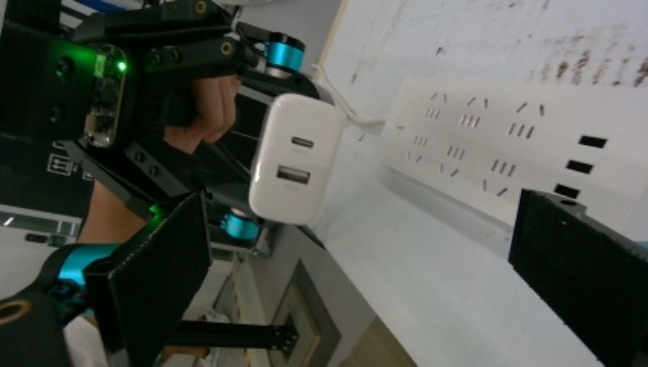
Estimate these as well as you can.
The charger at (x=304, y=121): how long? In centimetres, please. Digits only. 4.7
